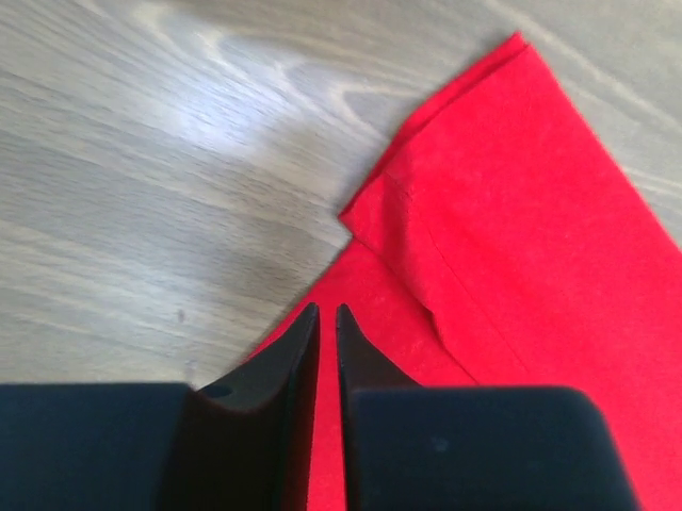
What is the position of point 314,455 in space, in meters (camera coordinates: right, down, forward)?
(-0.014, 0.091, 0.195)

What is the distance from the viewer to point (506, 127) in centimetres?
17.4

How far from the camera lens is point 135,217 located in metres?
0.161

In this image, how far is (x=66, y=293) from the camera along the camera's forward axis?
16.3 centimetres

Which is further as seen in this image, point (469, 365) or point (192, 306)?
point (469, 365)

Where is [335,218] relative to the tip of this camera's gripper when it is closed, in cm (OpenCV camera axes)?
(0.3, -3.6, 2.5)

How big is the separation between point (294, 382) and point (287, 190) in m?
0.102

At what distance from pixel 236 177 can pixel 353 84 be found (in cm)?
5.9

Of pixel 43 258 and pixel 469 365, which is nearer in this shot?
pixel 43 258

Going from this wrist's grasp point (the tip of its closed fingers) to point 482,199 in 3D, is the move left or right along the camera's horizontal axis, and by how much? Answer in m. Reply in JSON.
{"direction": "right", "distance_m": 0.066}

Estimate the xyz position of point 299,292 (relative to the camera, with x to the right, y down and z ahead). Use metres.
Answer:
(-0.019, 0.013, 0.178)

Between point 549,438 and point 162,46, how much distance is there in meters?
0.169

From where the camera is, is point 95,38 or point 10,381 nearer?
point 95,38

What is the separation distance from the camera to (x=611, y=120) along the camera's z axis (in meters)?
0.184

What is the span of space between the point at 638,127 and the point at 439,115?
0.320 ft

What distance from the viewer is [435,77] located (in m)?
0.168

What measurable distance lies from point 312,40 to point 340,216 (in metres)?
0.068

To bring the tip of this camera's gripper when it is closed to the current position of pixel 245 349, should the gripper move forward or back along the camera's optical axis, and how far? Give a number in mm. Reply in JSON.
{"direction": "forward", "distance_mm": 31}

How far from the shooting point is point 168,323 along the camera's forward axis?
0.172 m

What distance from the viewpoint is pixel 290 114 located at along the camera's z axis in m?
0.162

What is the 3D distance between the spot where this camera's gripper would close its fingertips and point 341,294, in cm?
3.2

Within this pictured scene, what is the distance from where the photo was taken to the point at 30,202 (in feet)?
0.503

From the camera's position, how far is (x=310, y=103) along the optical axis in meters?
0.162

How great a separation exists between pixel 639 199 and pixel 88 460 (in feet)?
0.753

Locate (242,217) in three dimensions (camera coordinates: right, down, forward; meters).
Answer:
(-0.041, -0.017, 0.167)
